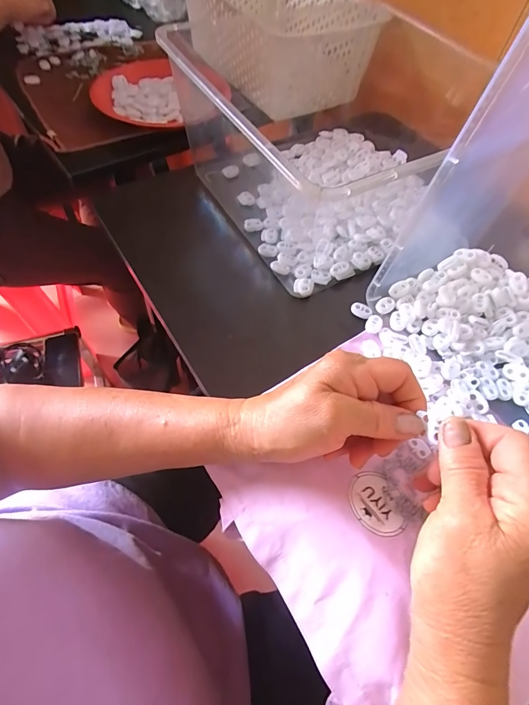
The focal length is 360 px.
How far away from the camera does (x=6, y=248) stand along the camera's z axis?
0.697m

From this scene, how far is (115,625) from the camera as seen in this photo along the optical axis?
24.0 centimetres

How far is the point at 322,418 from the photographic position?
219mm

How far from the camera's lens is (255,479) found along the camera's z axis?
280 mm

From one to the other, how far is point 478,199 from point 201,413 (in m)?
0.315

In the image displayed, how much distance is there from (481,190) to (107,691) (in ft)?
1.494

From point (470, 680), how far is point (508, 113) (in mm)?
345

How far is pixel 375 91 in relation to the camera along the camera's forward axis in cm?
62.7

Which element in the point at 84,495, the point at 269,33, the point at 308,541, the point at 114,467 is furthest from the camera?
the point at 269,33

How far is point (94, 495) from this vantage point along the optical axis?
0.406 m

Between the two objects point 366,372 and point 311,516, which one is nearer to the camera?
point 366,372

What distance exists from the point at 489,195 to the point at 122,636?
0.468 metres

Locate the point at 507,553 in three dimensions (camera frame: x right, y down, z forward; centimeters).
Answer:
(11.2, 9.3, 16.6)

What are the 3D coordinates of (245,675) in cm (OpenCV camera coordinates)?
(-1.8, 31.8, 35.0)

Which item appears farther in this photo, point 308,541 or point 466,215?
point 466,215

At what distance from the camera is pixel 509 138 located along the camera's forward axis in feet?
0.936

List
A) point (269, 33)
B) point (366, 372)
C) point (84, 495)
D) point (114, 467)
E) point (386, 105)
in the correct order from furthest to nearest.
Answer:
point (386, 105) > point (269, 33) > point (84, 495) > point (114, 467) > point (366, 372)

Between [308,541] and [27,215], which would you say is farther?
[27,215]

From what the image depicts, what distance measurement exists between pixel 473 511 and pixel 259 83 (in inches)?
24.29

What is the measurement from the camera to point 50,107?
549 millimetres

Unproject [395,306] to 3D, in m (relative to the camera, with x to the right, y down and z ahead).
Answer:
(0.132, -0.046, 0.367)

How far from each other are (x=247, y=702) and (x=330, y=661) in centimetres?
17.3

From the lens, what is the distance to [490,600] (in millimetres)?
169
